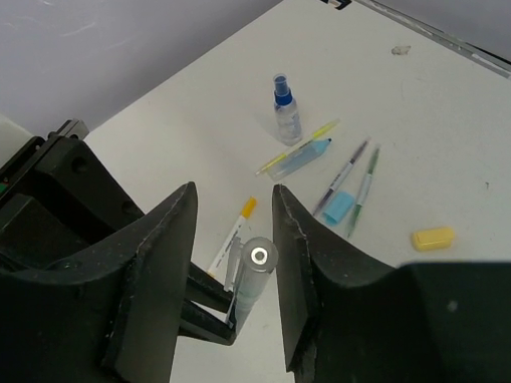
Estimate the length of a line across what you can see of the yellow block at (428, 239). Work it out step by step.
Real size ≈ 4.6 cm
Opposite edges: (413, 241), (454, 236)
Size in pixels = √((454 - 413)² + (241 - 236)²) = 41 px
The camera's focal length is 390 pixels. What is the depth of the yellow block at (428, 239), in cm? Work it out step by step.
Depth = focal length × real size / size in pixels = 390 × 4.6 / 41 = 43.8 cm
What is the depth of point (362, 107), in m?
0.603
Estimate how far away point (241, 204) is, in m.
0.555
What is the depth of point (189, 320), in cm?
18.7
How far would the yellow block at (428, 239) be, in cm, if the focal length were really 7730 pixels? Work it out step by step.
Depth = focal length × real size / size in pixels = 7730 × 4.6 / 41 = 867.3 cm
